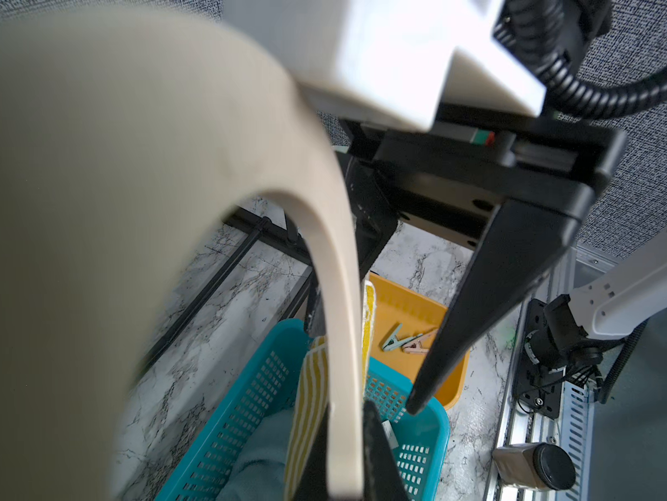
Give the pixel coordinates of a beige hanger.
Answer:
[337, 269]

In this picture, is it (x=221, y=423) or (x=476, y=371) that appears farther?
(x=476, y=371)

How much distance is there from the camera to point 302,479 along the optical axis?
2.36 inches

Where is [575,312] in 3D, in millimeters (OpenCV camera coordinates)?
(330, 79, 366)

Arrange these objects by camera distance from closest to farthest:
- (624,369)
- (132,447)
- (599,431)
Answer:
(132,447)
(599,431)
(624,369)

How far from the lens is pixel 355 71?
0.134 ft

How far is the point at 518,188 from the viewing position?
0.075m

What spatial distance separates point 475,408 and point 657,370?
1.185 ft

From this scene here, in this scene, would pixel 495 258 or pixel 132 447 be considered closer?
pixel 495 258

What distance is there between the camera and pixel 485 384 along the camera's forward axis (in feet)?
1.504

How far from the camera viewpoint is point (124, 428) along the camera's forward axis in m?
0.405

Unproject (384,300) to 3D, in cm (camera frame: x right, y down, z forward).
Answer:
(9.7, 8.9, 51.8)

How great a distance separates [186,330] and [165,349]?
1.55 inches

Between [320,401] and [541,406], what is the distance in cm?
51.7

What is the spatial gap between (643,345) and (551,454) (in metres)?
0.383

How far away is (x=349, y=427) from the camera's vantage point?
62mm

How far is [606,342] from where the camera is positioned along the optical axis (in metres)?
0.359

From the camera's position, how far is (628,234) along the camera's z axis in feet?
1.873
